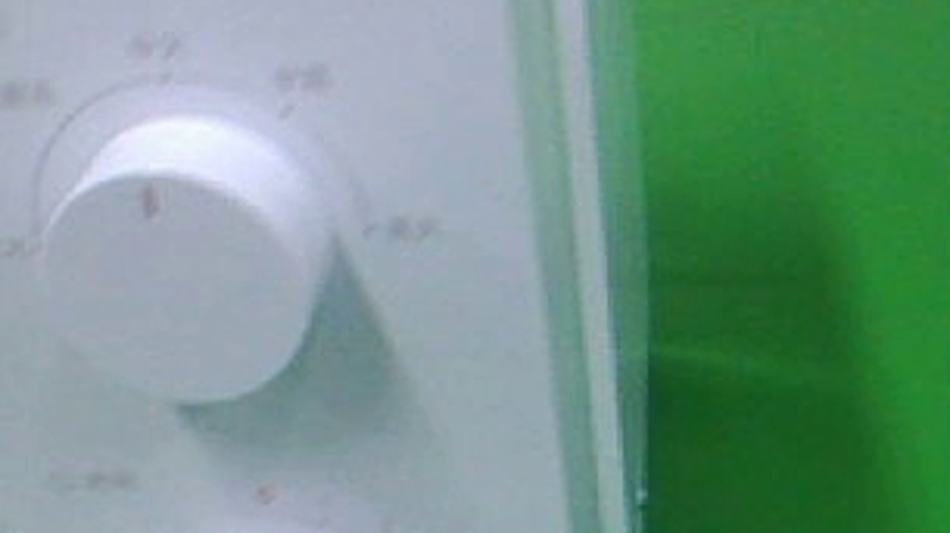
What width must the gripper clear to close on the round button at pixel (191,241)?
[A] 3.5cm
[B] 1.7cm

A

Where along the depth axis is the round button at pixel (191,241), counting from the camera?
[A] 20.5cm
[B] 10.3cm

A

